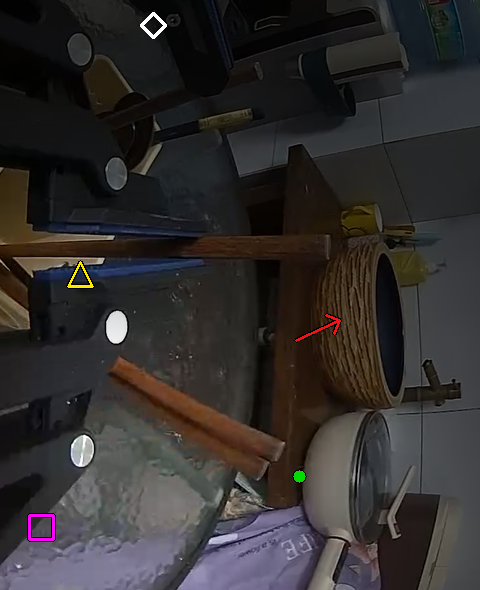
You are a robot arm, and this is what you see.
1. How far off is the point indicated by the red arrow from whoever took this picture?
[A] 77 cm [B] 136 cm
A
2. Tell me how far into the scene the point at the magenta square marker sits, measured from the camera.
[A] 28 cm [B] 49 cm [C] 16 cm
A
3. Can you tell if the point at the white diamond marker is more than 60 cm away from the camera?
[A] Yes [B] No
B
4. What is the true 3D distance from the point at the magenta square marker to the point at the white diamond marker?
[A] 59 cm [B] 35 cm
A
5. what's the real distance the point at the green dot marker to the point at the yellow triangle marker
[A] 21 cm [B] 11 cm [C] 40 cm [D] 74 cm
D
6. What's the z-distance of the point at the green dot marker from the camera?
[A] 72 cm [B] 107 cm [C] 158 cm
A
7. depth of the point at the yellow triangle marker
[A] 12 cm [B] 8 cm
B
